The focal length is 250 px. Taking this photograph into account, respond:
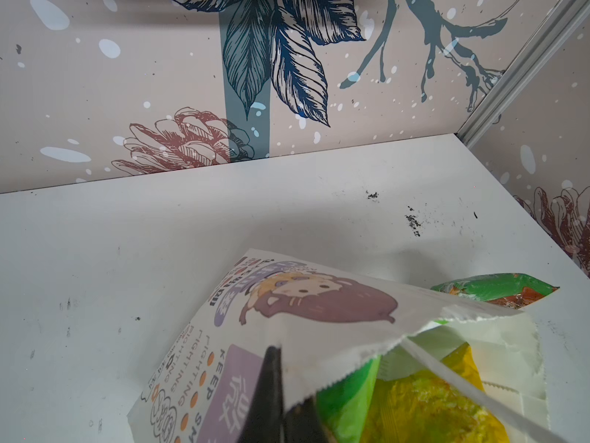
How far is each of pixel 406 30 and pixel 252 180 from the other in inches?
14.88

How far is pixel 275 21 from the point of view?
0.370 m

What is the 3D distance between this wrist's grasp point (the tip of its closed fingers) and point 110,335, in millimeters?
343

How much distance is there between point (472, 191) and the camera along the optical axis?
59.1 cm

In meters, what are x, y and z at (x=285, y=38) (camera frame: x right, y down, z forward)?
(-0.017, -0.274, 0.393)

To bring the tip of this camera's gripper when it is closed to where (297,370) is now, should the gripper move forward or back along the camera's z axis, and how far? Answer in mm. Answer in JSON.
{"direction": "back", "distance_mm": 20}

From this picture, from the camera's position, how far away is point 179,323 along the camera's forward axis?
13.46 inches

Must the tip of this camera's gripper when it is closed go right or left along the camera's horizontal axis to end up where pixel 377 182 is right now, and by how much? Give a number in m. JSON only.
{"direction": "right", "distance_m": 0.184}

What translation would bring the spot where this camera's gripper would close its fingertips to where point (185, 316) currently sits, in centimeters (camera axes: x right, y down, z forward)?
(-15.2, 7.8, 25.2)

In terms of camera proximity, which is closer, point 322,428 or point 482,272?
point 322,428

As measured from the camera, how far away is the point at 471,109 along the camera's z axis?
0.676 m

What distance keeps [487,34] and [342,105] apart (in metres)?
0.305

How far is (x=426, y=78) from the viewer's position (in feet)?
1.810

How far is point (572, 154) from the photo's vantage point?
0.547m

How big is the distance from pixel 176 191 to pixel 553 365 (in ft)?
2.198

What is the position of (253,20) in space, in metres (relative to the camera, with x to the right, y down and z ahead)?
(-0.063, -0.278, 0.358)

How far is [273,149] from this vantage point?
0.553 metres

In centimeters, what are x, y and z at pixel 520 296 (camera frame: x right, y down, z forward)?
(27.8, 8.7, 33.1)

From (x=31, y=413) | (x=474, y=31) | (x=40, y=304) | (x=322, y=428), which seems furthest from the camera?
(x=474, y=31)

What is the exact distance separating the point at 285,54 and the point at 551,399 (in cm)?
62.7

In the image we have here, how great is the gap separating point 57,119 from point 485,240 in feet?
2.563

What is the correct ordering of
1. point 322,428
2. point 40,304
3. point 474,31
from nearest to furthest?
point 322,428
point 40,304
point 474,31

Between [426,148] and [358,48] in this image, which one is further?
[426,148]

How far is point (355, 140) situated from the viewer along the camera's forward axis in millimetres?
623

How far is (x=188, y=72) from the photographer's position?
14.88 inches

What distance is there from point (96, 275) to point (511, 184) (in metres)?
0.910

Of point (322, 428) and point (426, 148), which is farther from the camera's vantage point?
point (426, 148)
